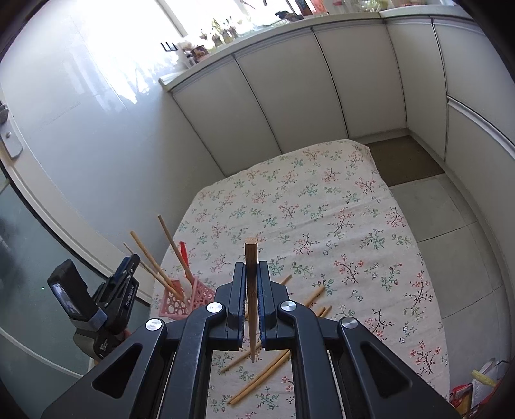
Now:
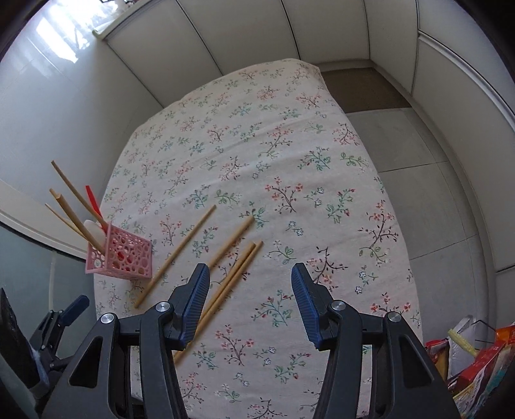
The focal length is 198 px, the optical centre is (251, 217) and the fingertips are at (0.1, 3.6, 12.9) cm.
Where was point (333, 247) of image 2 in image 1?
[385, 309]
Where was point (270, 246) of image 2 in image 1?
[337, 309]
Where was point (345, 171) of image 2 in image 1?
[395, 249]
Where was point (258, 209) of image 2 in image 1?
[328, 280]
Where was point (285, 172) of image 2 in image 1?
[350, 251]
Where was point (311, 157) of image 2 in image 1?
[369, 238]
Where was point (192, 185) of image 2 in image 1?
[268, 254]
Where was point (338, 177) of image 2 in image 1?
[390, 254]
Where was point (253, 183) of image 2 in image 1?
[323, 259]
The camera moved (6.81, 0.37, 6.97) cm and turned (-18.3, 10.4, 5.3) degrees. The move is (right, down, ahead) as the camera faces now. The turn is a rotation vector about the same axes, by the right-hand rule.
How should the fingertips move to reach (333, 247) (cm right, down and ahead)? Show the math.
Match in image 1: (385, 309)
Lens distortion: too large to triangulate
Estimated depth ≈ 22.8 cm
Right of the camera ≈ 10.2 cm
Down from the camera ≈ 3.7 cm
From the fingertips = (right, down, depth) − fingertips = (10.2, 3.7, 22.8) − (0.1, 3.6, 12.9) = (10.1, 0.1, 9.9) cm
If I closed now, would that point be between the fingertips? no
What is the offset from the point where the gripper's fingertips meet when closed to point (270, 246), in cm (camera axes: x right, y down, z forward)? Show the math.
Match in image 1: (337, 309)
Lens distortion: too large to triangulate
Estimated depth ≈ 25.7 cm
Right of the camera = (x − centre x) × depth ÷ focal length = (270 − 251) × 25.7 ÷ 198 = 2.5 cm
Down from the camera = (y − centre y) × depth ÷ focal length = (246 − 217) × 25.7 ÷ 198 = 3.8 cm
From the fingertips = (right, down, depth) − fingertips = (2.5, 3.8, 25.7) − (0.1, 3.6, 12.9) = (2.4, 0.2, 12.8) cm
If I closed now, would that point be between the fingertips? no
